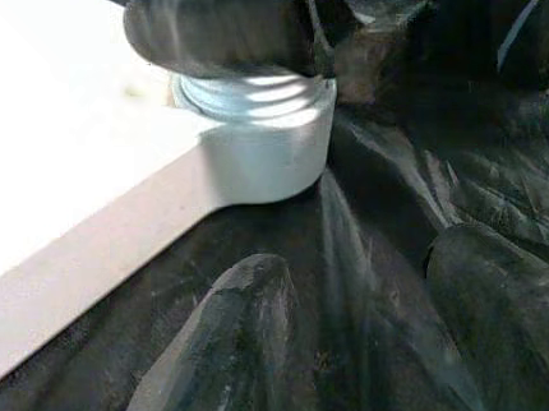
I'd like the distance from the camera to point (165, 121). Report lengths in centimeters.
13.7 centimeters
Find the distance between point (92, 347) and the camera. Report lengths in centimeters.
11.9 centimeters
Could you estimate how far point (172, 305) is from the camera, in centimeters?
12.7 centimeters
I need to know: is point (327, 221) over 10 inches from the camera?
no
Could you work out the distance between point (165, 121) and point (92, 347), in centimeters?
5.8 centimeters
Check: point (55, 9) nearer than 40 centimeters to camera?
yes
